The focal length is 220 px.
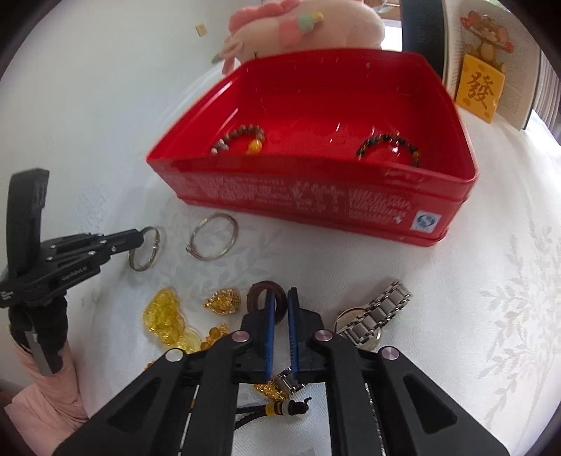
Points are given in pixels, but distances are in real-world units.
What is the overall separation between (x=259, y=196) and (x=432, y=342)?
151 mm

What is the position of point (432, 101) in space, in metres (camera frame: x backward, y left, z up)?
(-0.139, -0.149, 0.135)

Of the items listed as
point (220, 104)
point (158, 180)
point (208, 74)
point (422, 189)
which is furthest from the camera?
point (208, 74)

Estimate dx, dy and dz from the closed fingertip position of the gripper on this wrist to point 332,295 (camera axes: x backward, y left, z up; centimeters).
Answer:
(-0.2, -3.2, 0.1)

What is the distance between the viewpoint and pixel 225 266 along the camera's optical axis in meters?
0.163

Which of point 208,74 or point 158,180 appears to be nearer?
point 158,180

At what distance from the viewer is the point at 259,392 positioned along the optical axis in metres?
0.113

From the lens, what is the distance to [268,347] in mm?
71

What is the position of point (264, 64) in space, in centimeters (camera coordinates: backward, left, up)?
(-23.6, 2.3, 25.3)

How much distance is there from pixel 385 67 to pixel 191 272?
12.65 inches

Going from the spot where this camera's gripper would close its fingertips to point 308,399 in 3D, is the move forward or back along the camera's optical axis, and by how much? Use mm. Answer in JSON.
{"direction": "back", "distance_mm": 31}

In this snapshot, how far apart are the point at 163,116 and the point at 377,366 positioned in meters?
0.588

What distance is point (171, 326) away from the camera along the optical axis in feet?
0.487

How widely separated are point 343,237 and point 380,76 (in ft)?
0.762

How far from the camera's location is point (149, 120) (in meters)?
0.452

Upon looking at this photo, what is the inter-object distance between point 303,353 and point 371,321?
0.063m

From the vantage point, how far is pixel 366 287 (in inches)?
4.98

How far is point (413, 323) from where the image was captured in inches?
4.17

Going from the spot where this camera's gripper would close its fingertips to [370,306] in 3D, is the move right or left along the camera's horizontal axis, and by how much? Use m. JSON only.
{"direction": "right", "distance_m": 0.052}

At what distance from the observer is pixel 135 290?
180 mm

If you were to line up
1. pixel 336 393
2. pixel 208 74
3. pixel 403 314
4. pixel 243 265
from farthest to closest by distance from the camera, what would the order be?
pixel 208 74, pixel 243 265, pixel 403 314, pixel 336 393

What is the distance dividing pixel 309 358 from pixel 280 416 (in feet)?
0.262

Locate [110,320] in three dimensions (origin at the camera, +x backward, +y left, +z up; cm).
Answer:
(-17.5, 19.2, -9.2)

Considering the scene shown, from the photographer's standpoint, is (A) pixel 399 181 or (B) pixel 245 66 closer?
(A) pixel 399 181

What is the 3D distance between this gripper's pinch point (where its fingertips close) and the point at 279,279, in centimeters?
1.9

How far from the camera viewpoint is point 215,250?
6.79 inches

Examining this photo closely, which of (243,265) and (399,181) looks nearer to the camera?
(399,181)
